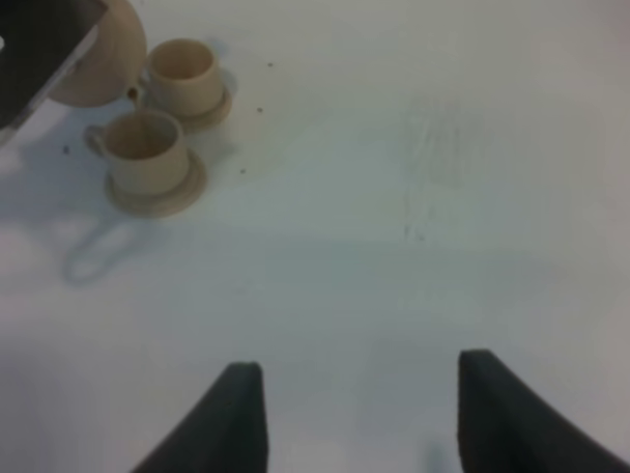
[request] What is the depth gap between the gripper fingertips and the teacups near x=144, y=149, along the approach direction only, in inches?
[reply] about 14.0in
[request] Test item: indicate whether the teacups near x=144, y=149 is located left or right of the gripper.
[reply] left
